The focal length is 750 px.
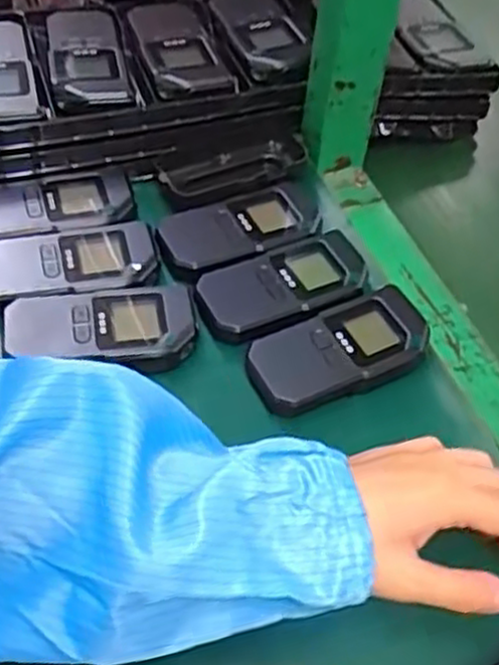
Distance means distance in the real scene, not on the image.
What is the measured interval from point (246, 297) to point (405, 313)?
10.2cm

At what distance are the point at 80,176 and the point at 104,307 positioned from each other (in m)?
0.128

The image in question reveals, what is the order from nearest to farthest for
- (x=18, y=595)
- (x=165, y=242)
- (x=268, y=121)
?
(x=18, y=595), (x=165, y=242), (x=268, y=121)

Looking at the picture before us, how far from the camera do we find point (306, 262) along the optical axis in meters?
0.507

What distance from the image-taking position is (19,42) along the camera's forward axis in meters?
0.578

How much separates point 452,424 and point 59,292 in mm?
257

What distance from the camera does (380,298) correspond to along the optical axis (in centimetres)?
49.0

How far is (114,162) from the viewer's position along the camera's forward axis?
1.823 feet

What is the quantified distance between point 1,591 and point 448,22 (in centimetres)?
57.0

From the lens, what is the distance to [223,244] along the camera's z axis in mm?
509

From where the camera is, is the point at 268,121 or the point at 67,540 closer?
the point at 67,540

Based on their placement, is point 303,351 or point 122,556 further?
point 303,351

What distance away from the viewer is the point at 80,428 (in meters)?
0.361

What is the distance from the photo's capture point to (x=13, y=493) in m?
0.348

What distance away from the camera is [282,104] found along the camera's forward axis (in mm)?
576

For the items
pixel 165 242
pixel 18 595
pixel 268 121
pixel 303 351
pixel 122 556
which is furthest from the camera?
pixel 268 121

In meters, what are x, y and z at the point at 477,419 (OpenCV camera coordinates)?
(0.140, 0.054, 0.463)

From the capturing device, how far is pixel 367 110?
559 mm

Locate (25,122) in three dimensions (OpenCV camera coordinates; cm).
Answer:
(-15.4, -14.3, 52.5)

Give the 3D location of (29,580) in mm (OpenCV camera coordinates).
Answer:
(-105, 118, 345)

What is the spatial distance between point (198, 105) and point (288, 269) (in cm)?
14.8

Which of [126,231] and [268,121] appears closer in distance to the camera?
[126,231]

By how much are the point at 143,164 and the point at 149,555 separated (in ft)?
1.091
